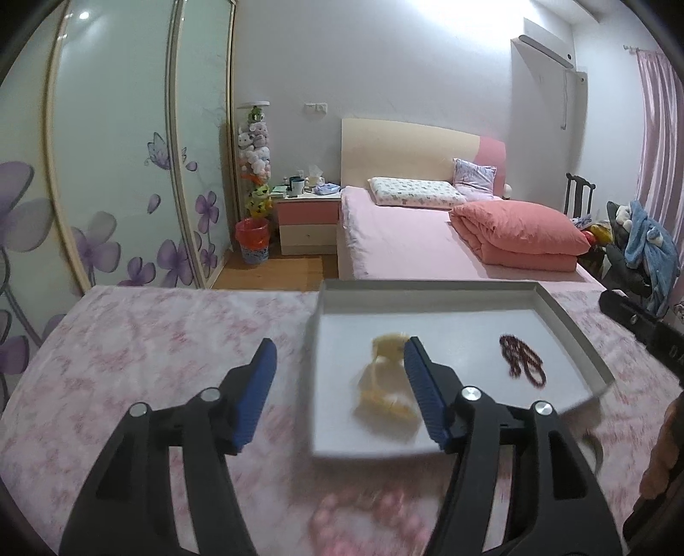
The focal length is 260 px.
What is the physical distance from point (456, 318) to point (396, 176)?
185.9 centimetres

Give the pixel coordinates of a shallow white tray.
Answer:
(569, 325)

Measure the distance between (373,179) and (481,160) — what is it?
0.986 meters

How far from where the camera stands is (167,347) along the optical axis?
24.3cm

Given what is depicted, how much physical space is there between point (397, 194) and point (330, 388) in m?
1.572

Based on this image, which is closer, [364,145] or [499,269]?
[499,269]

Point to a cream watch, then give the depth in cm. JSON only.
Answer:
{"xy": [385, 385], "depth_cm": 21.7}

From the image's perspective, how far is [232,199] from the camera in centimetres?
194.0

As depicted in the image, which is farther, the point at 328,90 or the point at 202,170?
the point at 328,90

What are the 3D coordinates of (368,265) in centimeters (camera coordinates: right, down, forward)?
(10.8, -5.4, 102.5)

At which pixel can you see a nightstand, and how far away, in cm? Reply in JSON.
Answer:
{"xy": [308, 218], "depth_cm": 181.0}

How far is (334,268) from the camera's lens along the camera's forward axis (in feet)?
5.964

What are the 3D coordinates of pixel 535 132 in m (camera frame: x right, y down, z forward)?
(1.887, -1.417, 1.718)

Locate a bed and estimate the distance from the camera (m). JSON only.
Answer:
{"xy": [428, 244], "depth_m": 1.199}

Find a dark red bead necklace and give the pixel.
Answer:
(522, 362)

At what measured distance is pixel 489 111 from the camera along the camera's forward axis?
1664 mm

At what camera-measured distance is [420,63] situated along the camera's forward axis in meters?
1.486

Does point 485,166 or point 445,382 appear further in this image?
point 485,166

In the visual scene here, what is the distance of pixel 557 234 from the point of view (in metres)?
0.932

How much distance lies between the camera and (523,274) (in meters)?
1.002

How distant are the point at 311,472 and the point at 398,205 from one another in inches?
65.02

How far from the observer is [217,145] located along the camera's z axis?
154.1 centimetres
